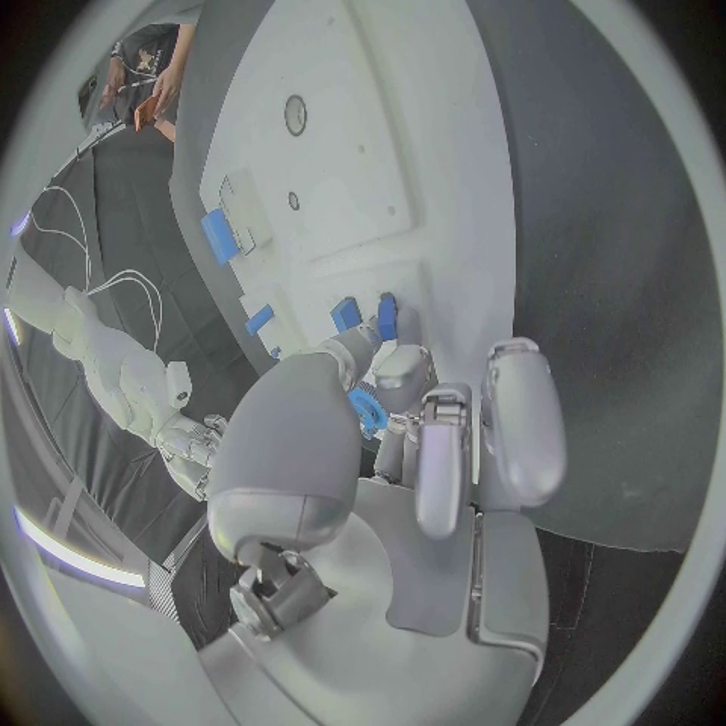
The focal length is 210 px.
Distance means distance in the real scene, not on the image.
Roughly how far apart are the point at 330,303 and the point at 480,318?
121mm

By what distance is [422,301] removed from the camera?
0.118 m

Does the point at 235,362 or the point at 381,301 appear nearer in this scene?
the point at 381,301

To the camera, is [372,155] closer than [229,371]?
Yes

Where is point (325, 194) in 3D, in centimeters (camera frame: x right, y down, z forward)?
(-2.6, -8.6, 11.2)

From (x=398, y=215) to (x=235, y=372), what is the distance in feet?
4.266

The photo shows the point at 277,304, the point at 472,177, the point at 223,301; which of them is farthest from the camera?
the point at 223,301

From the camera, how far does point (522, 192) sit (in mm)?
65

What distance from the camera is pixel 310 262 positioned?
16.8 centimetres

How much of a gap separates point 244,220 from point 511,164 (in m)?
0.213

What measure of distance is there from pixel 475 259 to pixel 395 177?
0.052 m

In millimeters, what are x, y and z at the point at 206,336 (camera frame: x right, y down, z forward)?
(-852, -119, 898)

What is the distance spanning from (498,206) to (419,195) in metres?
0.039

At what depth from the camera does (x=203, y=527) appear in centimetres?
88.1

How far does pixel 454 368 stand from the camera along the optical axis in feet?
0.455

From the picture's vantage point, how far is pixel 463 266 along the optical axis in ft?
0.318

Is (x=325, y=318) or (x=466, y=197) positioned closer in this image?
(x=466, y=197)

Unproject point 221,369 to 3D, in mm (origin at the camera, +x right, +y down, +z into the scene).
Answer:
(-837, 25, 1015)

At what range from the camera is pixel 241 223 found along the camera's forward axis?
17.1cm

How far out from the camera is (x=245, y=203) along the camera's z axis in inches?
6.05

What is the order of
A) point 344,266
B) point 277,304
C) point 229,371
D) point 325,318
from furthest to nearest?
point 229,371, point 277,304, point 325,318, point 344,266

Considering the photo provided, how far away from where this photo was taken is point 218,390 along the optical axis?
1014mm

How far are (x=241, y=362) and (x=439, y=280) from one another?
4.289 feet
